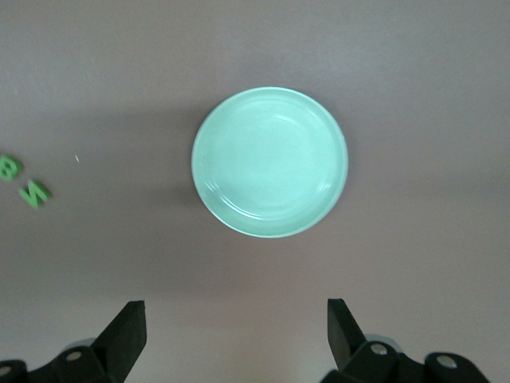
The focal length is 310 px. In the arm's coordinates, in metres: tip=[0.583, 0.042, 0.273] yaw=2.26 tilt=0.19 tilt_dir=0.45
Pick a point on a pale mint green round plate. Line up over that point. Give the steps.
Pale mint green round plate: pixel (269, 161)
Where the gripper would land: (255, 177)
Gap right in the image ≈ 0.019 m
Gap up in the image ≈ 0.021 m
Image right, in the arm's axes = (cos(yaw), sin(yaw)) = (cos(2.26), sin(2.26)) = (-0.636, 0.772)
Image up, in the arm's axes = (-sin(yaw), cos(yaw)) = (-0.772, -0.636)
Move = gap right × image right + gap up × image up = 0.019 × (-0.636, 0.772) + 0.021 × (-0.772, -0.636) = (-0.028, 0.001) m
Target = tip + move = (0.583, 0.042) + (-0.028, 0.001) = (0.555, 0.043) m
Distance to move = √((-0.028)² + 0.001²) = 0.028 m
Lined up before the move (within 0.02 m)? 0.028 ≥ 0.02, so no
